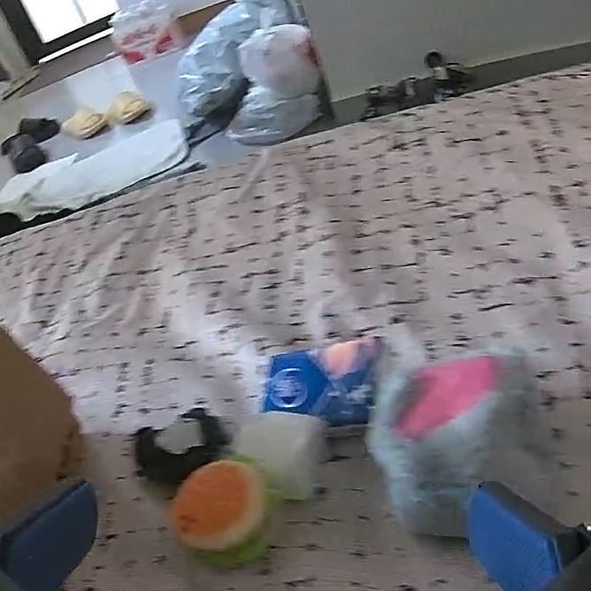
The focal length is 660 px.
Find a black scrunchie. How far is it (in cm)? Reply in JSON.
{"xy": [178, 441], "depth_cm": 37.9}
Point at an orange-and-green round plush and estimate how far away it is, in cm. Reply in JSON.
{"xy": [218, 513], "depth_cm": 30.6}
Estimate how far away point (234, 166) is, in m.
0.62
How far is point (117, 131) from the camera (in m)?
2.04
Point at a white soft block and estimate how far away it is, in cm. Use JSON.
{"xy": [286, 451], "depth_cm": 32.5}
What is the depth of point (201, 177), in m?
0.63
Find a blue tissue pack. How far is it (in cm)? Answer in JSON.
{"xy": [321, 379], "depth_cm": 36.5}
